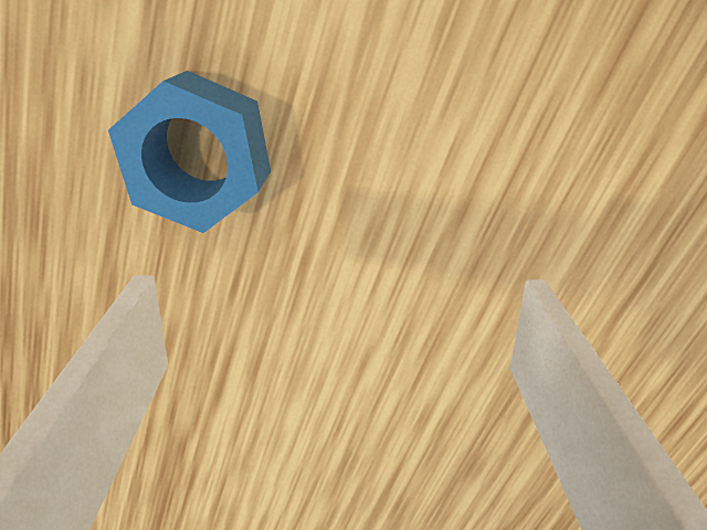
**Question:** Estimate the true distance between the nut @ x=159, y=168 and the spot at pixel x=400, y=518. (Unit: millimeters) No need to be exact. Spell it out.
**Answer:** One hundred fifty-four millimetres

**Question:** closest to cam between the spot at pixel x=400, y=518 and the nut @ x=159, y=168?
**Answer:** The nut @ x=159, y=168

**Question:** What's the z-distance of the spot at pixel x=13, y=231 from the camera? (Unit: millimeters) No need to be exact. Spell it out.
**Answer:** One hundred fifty-nine millimetres

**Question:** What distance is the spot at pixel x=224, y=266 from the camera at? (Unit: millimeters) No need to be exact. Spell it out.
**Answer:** One hundred sixty-one millimetres

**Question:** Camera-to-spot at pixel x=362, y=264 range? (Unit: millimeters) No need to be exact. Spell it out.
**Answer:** One hundred fifty-eight millimetres

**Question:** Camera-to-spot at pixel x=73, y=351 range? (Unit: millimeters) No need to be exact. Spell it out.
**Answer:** One hundred seventy-eight millimetres

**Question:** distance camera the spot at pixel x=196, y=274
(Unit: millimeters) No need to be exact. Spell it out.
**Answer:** One hundred sixty-three millimetres

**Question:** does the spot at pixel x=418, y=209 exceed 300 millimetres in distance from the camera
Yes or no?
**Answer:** No

